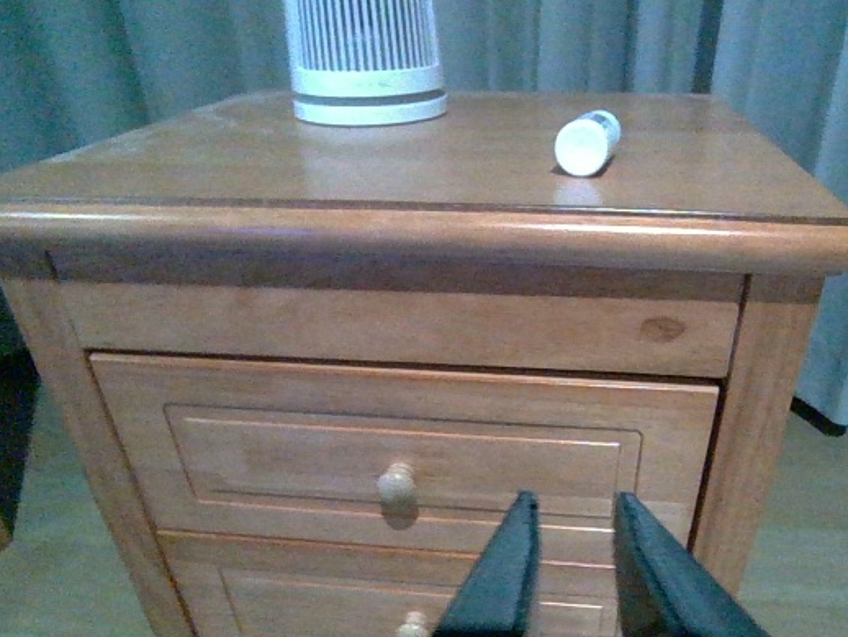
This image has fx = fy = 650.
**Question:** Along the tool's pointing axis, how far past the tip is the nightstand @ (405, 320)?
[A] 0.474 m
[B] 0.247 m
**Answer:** B

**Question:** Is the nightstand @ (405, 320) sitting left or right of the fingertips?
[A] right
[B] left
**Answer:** B

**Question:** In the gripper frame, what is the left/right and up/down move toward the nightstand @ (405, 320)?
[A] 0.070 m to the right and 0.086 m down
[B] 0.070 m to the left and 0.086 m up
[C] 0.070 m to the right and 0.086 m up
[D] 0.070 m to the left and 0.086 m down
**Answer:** D

